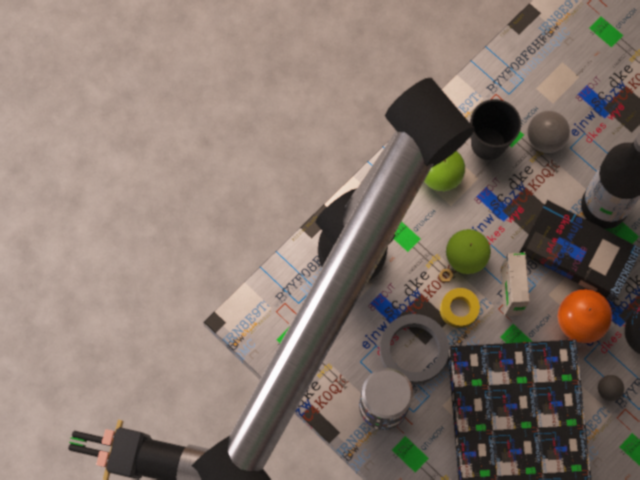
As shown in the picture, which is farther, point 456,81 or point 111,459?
point 456,81

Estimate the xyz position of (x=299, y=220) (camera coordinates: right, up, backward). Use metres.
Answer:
(-0.044, 0.042, -3.287)

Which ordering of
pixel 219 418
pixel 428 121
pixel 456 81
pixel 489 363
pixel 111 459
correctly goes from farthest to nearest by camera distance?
pixel 219 418, pixel 456 81, pixel 489 363, pixel 111 459, pixel 428 121

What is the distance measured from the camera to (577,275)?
2.33 metres

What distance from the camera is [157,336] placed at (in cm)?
320.8

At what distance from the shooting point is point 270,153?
10.922ft

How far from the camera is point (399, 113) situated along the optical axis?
6.565 ft

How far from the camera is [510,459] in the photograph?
2.23 m

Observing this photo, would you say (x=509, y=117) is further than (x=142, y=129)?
No

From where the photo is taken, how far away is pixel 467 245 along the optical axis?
2.31m

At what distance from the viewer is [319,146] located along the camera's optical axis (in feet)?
10.94

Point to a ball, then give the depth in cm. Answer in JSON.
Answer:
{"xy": [611, 388], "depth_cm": 227.9}

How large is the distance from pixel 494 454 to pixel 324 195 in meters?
1.17

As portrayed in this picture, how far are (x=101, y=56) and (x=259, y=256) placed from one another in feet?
1.91

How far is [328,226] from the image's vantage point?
2.23m

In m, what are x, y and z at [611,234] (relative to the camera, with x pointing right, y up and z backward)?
(0.449, 0.008, -2.348)

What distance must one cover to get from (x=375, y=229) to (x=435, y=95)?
7.61 inches

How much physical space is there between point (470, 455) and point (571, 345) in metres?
0.23
